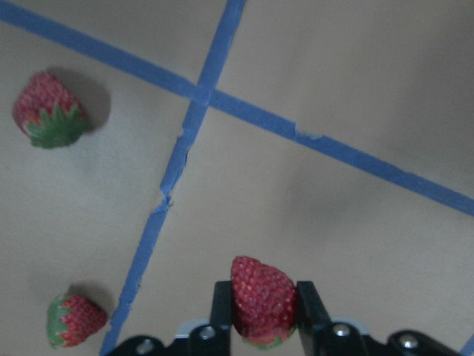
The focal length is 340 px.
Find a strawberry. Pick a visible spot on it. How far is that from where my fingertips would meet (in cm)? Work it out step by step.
Where the fingertips would meet: pixel (264, 303), depth: about 16.0 cm
Strawberry: pixel (264, 292), depth: about 13.5 cm
Ahead = object depth - fingertip depth = 13.5 - 16.0 = -2.5 cm
Right of the fingertips: about -0.2 cm
Down from the fingertips: about -1.3 cm
Straight-line distance = sqrt(ahead^2 + right^2 + down^2) = sqrt((-2.5)^2 + (-0.2)^2 + (-1.3)^2) = 2.8 cm
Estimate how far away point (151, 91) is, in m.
0.185
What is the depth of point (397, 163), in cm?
20.0
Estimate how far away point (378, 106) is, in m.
0.189
